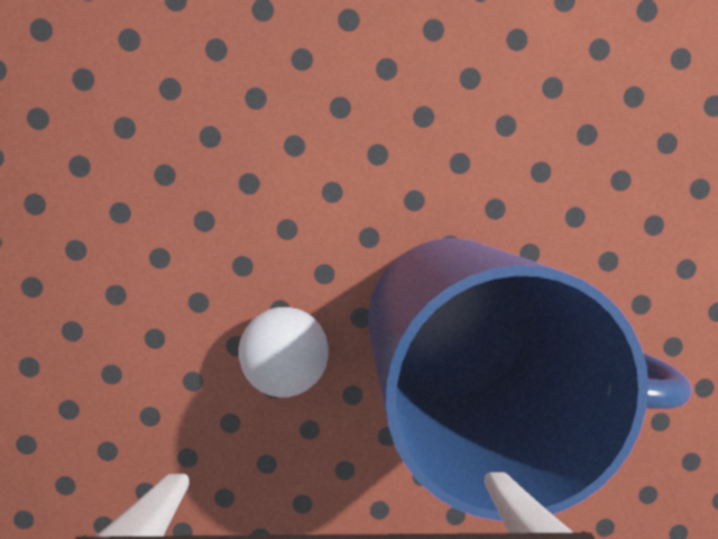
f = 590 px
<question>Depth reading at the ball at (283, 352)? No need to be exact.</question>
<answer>roughly 10 inches</answer>
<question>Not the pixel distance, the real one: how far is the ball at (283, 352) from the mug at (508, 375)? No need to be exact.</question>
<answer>roughly 4 inches</answer>
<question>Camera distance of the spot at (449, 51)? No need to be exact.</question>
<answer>roughly 11 inches</answer>
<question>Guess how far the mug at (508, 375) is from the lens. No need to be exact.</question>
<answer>roughly 11 inches</answer>
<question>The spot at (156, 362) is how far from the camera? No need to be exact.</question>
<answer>roughly 11 inches</answer>
